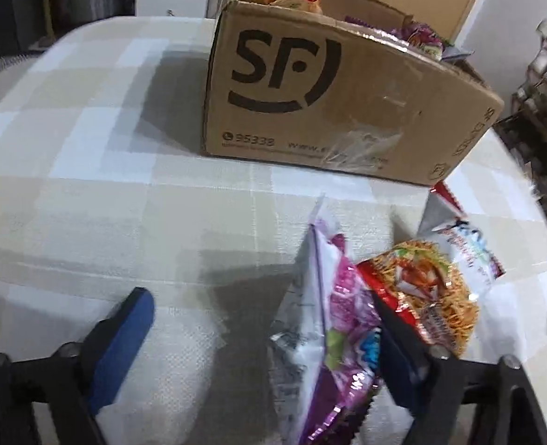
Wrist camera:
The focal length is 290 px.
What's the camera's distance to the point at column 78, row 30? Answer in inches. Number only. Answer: 11.3
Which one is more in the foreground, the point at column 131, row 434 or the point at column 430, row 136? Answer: point at column 131, row 434
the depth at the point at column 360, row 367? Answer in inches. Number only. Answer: 3.5
